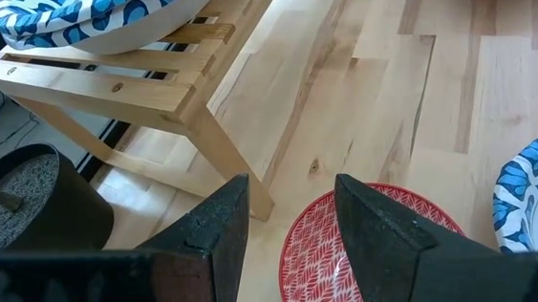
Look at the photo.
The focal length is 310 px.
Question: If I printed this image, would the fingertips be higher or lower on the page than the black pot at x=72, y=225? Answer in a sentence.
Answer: In the image, the fingertips appear higher than the black pot at x=72, y=225.

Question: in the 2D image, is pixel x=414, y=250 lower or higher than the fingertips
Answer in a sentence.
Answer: Pixel x=414, y=250 is lower in the 2D image.

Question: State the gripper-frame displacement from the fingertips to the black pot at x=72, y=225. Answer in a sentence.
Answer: Relative to the gripper's fingertips, the black pot is positioned 19.3 cm to the left, 12.6 cm down and 14.6 cm forward.

